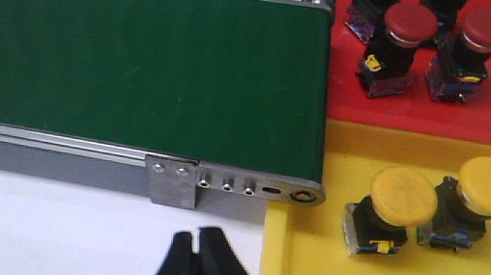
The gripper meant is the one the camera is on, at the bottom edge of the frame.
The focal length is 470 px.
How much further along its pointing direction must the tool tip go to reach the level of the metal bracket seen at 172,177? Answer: 18.5 cm more.
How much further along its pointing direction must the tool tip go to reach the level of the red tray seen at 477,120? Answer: 28.1 cm more.
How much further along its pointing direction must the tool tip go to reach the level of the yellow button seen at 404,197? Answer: 14.9 cm more.
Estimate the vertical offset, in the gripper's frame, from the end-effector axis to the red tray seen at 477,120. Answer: For the arm to point straight at the red tray seen at 477,120, its up/down shift in the gripper's own frame is 5.5 cm down.
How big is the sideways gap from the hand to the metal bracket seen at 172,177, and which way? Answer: Roughly 1.9 cm to the left for the metal bracket seen at 172,177.
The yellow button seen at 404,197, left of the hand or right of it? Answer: Hmm, right.
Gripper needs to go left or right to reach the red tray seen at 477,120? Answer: Right, judging by the image.
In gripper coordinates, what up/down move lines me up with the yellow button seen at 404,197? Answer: In the gripper frame, the vertical correction needed to align with the yellow button seen at 404,197 is 5.8 cm down.
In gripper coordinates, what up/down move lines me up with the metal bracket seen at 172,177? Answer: The up/down offset of the metal bracket seen at 172,177 from the tool axis, in the gripper's own frame, is 6.3 cm down.
